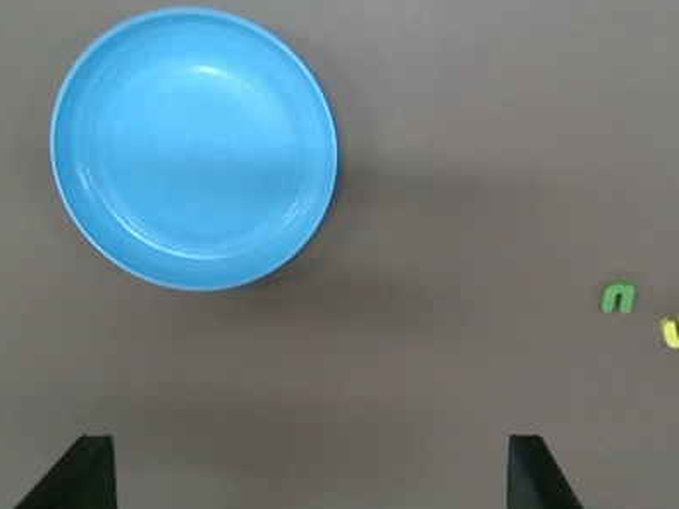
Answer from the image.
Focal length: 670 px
Are my fingertips within 100 mm of the blue plate at (195, 150)? (yes/no)
No
